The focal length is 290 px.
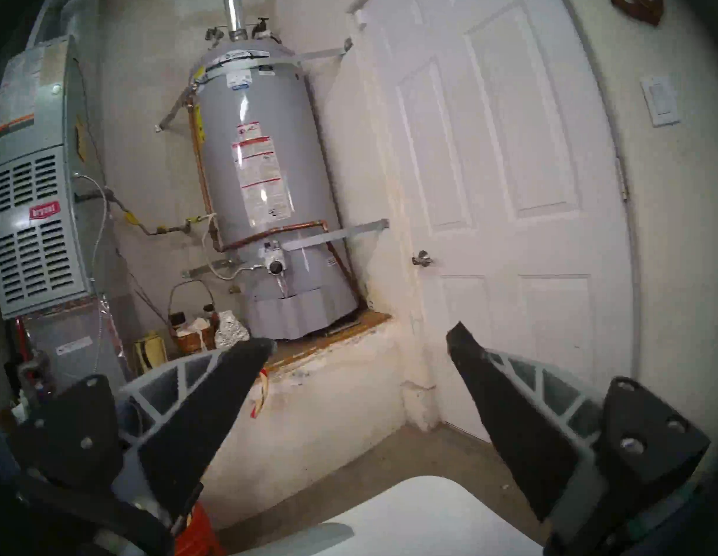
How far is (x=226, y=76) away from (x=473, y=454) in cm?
202.3

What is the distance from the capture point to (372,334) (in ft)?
4.472

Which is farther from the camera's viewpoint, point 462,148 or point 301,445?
point 301,445

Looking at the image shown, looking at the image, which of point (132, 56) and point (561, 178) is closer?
point (561, 178)

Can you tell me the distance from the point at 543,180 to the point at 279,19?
6.537 ft

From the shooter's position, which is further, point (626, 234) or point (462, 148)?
point (462, 148)

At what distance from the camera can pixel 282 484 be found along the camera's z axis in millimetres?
1116

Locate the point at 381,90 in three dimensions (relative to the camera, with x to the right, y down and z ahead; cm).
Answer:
(9.9, -80.5, 114.0)

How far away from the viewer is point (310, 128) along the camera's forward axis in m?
1.380

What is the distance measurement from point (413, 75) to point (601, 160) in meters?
0.736

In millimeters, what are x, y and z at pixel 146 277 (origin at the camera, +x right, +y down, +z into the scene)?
(-1178, 1, 1455)

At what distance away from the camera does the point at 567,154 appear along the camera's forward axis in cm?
66.6

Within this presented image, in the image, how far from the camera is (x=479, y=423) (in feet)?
3.955

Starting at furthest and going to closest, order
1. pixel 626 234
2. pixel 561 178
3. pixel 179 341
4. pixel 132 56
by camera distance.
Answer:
pixel 132 56 > pixel 179 341 > pixel 561 178 > pixel 626 234

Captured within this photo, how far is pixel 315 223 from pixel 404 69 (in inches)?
28.57

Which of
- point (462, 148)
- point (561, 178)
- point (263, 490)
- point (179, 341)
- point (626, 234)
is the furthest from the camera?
point (179, 341)

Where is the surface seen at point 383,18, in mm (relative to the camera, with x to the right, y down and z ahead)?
(100, -1070, 1006)

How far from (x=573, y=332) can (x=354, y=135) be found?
1215 millimetres

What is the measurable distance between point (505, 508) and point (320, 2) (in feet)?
7.914

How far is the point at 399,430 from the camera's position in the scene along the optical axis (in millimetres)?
1452

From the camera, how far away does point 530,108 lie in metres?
0.703

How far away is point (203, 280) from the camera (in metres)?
1.476

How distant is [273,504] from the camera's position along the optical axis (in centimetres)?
109.3
